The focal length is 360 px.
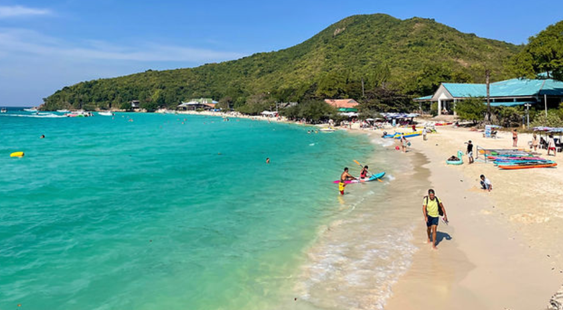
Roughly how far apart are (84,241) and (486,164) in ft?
70.7

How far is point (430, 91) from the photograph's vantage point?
3014 inches

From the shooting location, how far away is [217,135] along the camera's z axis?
60.7 meters

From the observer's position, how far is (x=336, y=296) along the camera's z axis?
326 inches

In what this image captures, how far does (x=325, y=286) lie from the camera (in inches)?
345

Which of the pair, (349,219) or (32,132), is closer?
(349,219)

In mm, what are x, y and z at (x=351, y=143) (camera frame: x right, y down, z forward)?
(8057, -1317, 41312)

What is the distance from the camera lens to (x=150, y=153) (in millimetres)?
38000

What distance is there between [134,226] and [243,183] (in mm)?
8525

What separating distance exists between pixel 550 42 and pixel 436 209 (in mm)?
34781

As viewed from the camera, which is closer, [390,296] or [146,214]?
[390,296]

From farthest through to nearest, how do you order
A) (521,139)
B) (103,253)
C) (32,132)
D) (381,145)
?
(32,132), (381,145), (521,139), (103,253)

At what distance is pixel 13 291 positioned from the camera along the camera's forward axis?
30.7ft

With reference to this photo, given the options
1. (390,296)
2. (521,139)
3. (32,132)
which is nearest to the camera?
(390,296)

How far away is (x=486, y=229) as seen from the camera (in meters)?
11.5

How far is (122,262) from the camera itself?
10828mm

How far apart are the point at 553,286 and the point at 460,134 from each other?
112ft

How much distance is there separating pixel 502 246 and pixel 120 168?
26.7 metres

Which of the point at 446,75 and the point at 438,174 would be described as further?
the point at 446,75

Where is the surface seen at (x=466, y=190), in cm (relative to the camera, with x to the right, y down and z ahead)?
(860, 164, 1655)

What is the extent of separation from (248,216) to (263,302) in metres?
6.77

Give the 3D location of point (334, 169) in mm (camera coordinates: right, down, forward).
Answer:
(3729, 1038, 25172)

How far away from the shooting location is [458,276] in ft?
28.9
